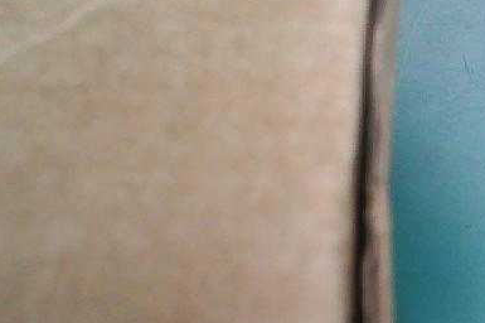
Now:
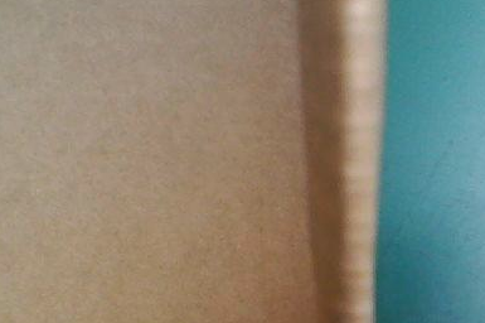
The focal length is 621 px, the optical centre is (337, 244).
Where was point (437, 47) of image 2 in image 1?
out of view
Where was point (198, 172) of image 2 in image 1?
out of view
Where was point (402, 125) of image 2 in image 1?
out of view
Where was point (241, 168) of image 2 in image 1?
out of view
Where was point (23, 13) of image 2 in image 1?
out of view
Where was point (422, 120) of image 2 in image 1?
out of view
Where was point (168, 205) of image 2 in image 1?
out of view
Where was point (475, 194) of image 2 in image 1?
out of view
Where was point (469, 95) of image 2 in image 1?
out of view
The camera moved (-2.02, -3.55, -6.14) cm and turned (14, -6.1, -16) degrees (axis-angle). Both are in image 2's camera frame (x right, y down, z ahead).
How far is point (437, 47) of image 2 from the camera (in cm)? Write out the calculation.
Match in image 1: out of view, so can't triangulate
Depth by eye ≈ 36.3 cm
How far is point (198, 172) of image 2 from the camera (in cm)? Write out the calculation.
Match in image 1: out of view, so can't triangulate
Depth by eye ≈ 16.1 cm
